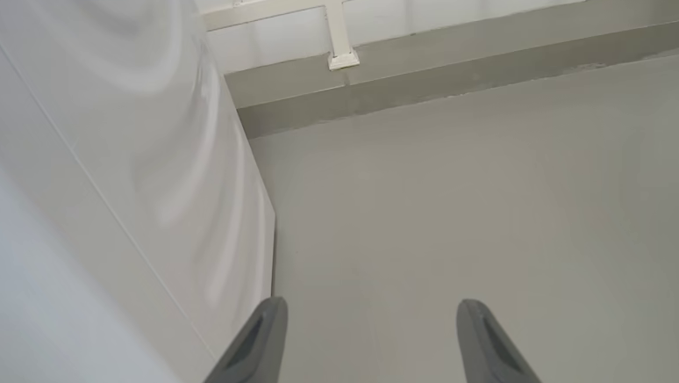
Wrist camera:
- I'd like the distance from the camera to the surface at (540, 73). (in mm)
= 1047
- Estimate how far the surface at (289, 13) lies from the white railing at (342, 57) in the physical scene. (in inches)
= 6.0
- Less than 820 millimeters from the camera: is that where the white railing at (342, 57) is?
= Nope.
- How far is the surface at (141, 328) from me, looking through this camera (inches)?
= 11.3
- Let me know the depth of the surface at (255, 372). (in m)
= 0.080
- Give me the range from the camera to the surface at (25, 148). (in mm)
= 232
